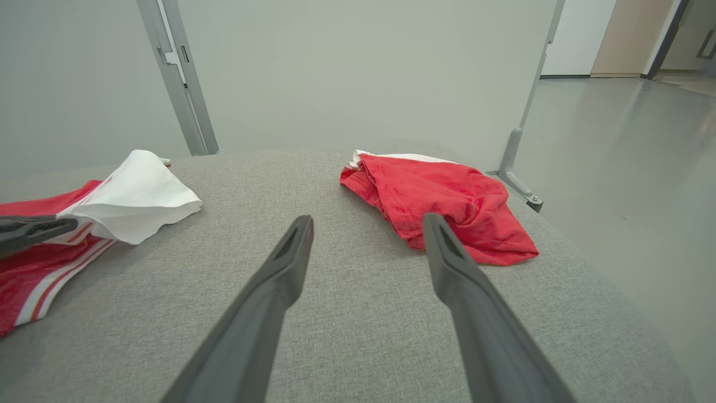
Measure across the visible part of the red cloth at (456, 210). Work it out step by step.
Physical size: about 18.0 cm
Opposite edges: (346, 186), (520, 225)
Size in the image = sqrt((520 - 346)^2 + (225 - 186)^2) = 178 px
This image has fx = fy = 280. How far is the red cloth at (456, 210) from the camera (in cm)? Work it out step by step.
Depth = focal length * physical size / size in the image = 280 * 18.0 / 178 = 28.3 cm
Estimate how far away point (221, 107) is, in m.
0.708
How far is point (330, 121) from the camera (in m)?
0.789
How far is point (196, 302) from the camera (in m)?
0.213
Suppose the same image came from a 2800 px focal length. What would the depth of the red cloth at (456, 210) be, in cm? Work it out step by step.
Depth = focal length * physical size / size in the image = 2800 * 18.0 / 178 = 283.1 cm
